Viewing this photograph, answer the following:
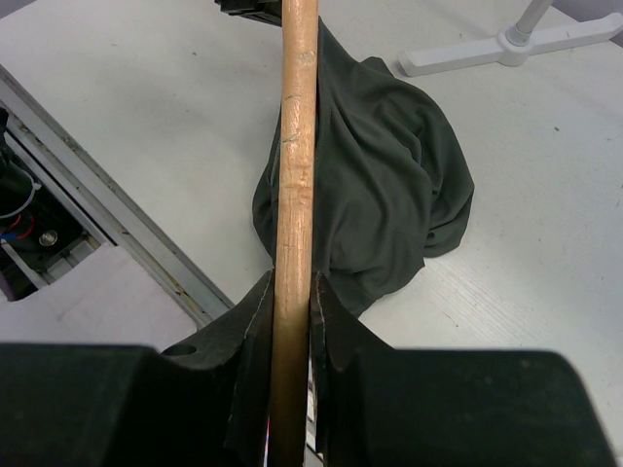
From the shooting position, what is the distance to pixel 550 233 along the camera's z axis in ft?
1.548

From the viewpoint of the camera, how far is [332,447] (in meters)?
0.066

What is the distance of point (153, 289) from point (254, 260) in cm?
11.7

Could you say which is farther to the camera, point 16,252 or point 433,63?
point 433,63

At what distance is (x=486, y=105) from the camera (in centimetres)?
54.2

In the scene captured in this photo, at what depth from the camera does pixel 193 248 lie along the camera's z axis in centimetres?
44.4

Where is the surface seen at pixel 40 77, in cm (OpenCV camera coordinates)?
(-38.0, -22.7, 52.8)

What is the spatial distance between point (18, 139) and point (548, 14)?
32.49 inches

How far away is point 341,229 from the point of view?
409 millimetres

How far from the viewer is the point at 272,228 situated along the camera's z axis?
433 mm

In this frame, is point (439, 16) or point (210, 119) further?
point (439, 16)

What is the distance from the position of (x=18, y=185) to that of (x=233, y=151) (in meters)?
0.242

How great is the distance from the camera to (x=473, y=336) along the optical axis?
0.421 metres

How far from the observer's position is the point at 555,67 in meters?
0.575

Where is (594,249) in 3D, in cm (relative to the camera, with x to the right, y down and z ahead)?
(34.9, 1.3, 46.6)

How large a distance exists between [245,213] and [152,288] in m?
0.136

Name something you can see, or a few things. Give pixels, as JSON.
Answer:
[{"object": "hanger", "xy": [295, 146]}]

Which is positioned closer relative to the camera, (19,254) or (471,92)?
(19,254)
